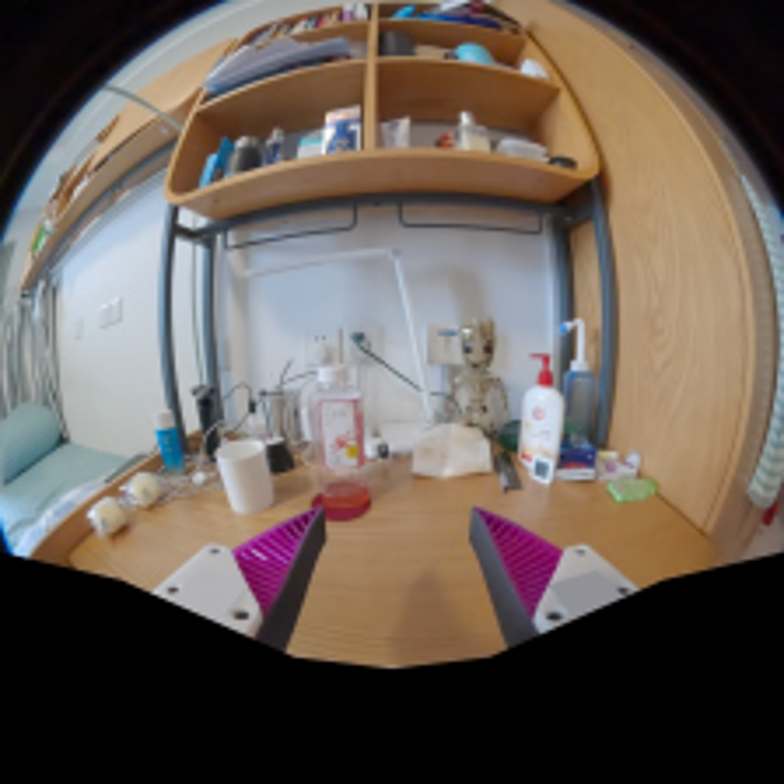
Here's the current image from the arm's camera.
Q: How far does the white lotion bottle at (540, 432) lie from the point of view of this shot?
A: about 45.4 cm
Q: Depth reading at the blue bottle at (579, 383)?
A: about 49.3 cm
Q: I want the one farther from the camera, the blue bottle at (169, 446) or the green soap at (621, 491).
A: the blue bottle
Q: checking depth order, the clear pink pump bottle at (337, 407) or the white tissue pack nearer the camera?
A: the clear pink pump bottle
